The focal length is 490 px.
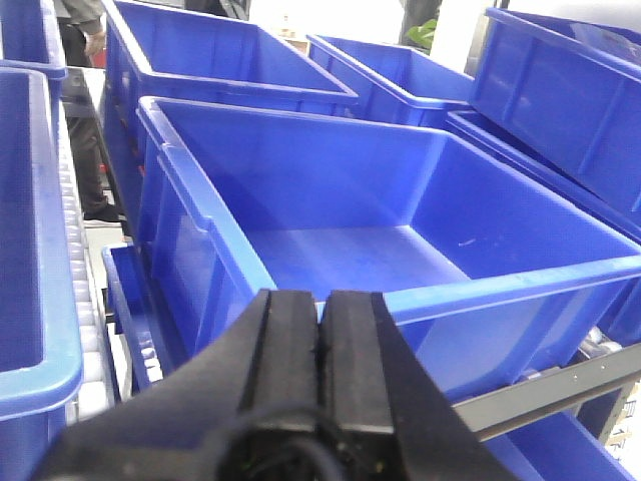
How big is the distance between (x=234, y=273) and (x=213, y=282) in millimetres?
65

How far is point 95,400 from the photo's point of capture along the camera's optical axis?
0.448 metres

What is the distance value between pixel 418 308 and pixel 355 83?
2.505ft

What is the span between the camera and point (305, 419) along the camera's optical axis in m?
0.073

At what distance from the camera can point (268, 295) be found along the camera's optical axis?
0.376 ft

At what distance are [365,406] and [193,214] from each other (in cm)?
31.9

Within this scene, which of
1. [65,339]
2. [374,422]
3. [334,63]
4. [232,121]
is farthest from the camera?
[334,63]

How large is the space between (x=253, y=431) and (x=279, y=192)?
0.618 meters

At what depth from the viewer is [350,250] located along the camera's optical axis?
718 millimetres

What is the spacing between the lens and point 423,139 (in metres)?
0.762

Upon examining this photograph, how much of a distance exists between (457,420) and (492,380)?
0.502 m

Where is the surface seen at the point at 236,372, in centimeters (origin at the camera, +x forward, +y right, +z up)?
(8.3, -1.2, -2.6)

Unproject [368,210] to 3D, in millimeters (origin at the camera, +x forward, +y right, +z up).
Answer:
(766, 92, 12)

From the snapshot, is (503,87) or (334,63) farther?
(334,63)

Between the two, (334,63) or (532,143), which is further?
(334,63)

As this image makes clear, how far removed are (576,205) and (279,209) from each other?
16.06 inches

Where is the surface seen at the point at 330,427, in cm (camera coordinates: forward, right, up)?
(7.4, 0.3, -3.1)

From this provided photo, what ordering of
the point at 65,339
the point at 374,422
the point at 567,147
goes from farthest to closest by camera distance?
1. the point at 567,147
2. the point at 65,339
3. the point at 374,422

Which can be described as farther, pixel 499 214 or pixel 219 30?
pixel 219 30

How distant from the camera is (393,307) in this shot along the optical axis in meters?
0.343

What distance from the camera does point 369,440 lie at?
7.2cm

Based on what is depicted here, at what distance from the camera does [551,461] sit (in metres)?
0.900

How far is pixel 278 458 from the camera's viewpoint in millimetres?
69
